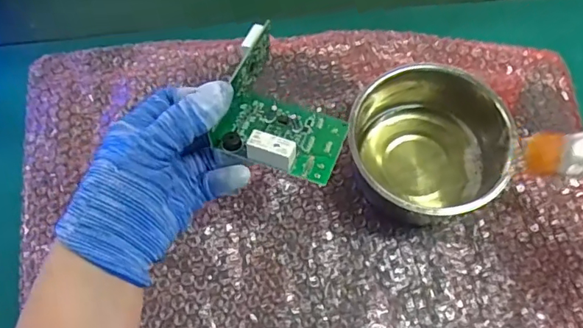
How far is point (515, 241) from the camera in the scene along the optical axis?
0.41 metres

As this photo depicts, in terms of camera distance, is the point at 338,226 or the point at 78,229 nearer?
the point at 78,229

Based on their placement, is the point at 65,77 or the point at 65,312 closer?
the point at 65,312

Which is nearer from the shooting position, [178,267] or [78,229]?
[78,229]

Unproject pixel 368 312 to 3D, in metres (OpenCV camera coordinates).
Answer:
(0.060, 0.117, 0.392)

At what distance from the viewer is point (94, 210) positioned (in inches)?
10.77

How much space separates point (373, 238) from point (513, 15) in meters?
0.29

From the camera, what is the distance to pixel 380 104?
1.377 feet

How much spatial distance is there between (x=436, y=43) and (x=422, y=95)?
7.0 cm

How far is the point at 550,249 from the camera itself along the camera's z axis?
0.41m

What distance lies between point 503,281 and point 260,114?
235 millimetres

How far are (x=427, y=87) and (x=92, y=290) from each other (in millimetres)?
291

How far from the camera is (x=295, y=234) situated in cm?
41.7

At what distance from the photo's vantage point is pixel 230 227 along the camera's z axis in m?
0.41

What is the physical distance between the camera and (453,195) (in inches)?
16.51

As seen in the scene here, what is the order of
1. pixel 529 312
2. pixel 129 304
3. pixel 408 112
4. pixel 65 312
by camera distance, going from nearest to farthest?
pixel 65 312, pixel 129 304, pixel 529 312, pixel 408 112

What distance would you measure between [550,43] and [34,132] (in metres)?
0.51

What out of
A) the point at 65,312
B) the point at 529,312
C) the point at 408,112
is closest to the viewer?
the point at 65,312

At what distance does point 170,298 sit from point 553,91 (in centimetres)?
36.1

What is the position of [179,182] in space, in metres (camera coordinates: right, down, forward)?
(-0.074, 0.012, 0.330)

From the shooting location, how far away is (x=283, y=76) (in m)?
0.45

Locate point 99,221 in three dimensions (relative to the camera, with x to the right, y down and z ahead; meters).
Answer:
(-0.105, 0.032, 0.273)

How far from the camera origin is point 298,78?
452 millimetres
